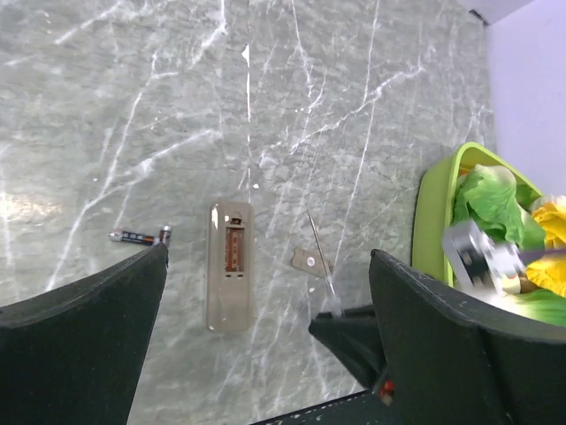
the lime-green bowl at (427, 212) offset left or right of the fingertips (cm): right: 21.9
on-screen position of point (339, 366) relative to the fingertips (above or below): below
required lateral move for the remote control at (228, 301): left
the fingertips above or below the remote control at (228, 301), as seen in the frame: above
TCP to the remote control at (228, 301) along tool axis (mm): 69
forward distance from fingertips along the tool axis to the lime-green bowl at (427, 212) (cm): 25.0
